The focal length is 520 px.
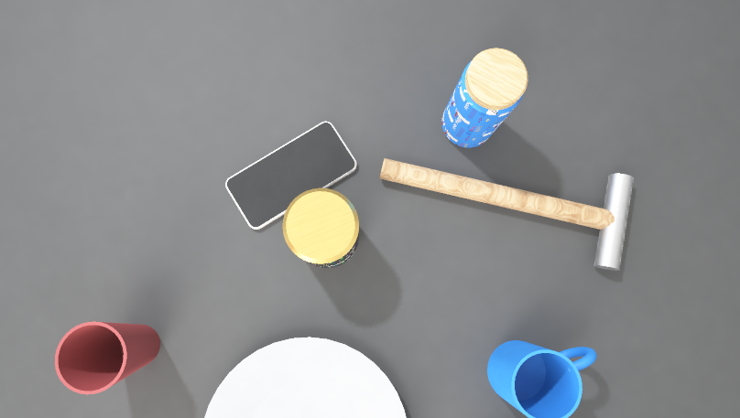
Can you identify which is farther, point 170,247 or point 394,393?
point 170,247

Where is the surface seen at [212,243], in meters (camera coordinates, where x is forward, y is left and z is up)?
(0.602, 0.182, -0.040)

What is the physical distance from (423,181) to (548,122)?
17.8 centimetres

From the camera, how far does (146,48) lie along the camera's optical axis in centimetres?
63.7

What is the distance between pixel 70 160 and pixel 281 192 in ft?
0.832

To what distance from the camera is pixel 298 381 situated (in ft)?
1.893

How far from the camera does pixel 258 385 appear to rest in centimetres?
57.0

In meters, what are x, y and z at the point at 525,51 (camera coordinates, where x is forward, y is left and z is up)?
(0.648, -0.194, 0.197)

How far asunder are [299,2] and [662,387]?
2.064ft

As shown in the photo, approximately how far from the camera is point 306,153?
2.011ft

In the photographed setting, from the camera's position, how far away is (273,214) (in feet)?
1.971

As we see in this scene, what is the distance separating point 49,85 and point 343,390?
50.2 cm

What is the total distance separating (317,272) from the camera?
0.600m

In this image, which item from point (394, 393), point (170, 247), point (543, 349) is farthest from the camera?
point (170, 247)

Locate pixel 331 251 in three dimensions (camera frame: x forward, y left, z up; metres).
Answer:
(0.494, 0.037, -0.041)

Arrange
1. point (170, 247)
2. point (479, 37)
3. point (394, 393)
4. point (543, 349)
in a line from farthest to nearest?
1. point (479, 37)
2. point (170, 247)
3. point (394, 393)
4. point (543, 349)

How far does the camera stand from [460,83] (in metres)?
0.513

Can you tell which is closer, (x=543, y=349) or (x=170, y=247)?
(x=543, y=349)

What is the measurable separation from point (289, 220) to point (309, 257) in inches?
1.57

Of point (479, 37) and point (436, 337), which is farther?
point (479, 37)

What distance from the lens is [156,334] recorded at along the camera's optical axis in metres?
0.579

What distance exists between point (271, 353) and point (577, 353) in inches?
13.00

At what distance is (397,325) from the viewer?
1.945ft
